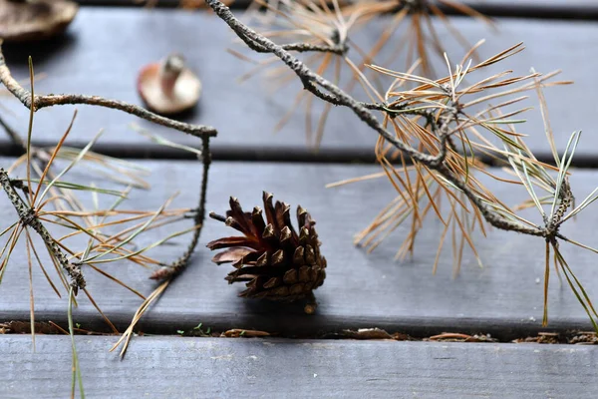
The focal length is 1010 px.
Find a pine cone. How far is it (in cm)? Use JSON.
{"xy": [271, 251], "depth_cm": 42.4}
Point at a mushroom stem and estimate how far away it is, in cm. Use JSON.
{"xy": [170, 73], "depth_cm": 52.0}
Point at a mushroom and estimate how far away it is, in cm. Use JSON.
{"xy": [168, 86], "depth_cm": 52.1}
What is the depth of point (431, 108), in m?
0.419
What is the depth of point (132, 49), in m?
0.560
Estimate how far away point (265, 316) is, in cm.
44.1
